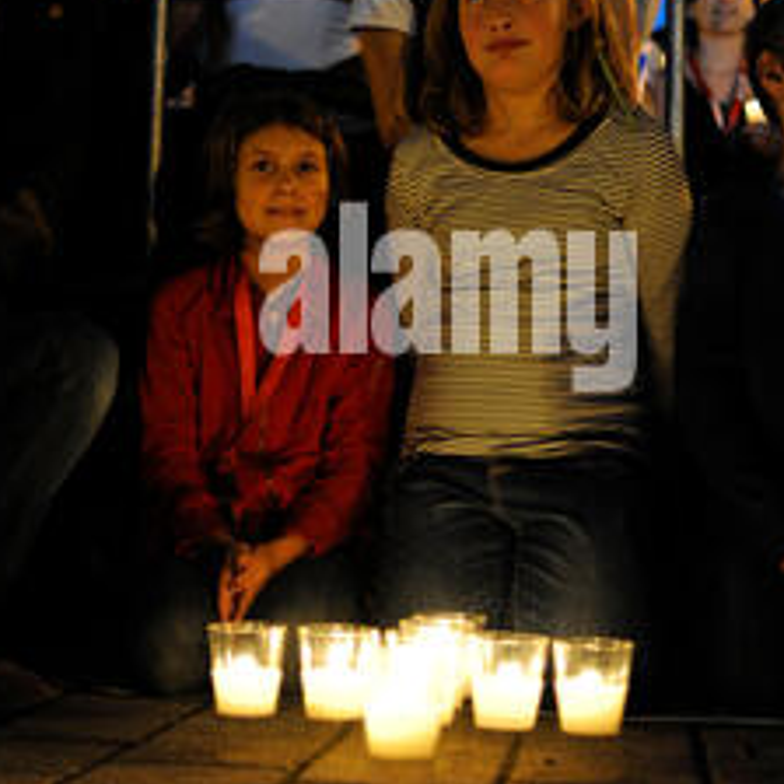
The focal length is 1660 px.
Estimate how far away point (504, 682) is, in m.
3.281
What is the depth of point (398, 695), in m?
3.012
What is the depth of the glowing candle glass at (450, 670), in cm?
330.7
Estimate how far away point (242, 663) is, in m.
3.469
